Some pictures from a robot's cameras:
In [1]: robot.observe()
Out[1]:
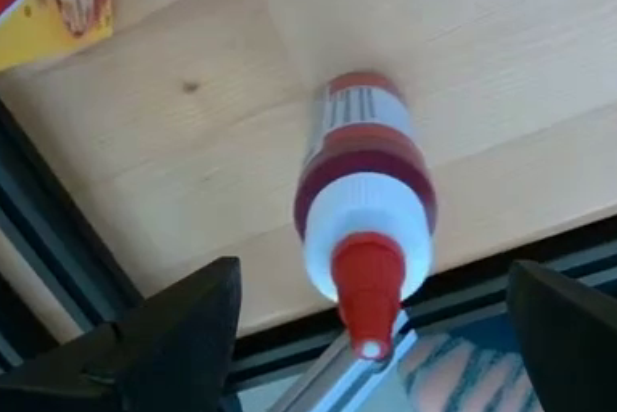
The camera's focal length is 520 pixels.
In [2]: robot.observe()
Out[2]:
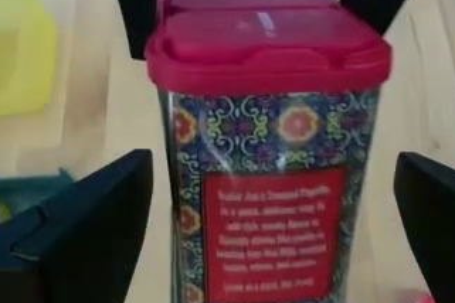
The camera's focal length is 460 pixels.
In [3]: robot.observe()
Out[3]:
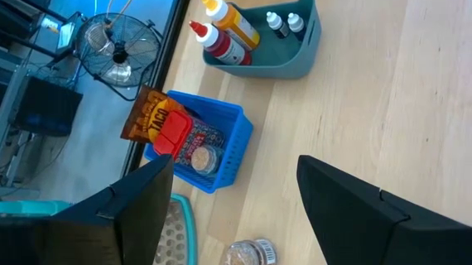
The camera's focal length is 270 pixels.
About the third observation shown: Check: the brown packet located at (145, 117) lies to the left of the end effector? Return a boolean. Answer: True
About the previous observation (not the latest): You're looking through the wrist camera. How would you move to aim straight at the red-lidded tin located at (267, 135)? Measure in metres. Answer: 0.003 m to the left, 0.018 m up
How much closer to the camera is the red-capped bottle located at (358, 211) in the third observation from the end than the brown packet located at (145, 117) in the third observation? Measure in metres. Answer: 0.268 m
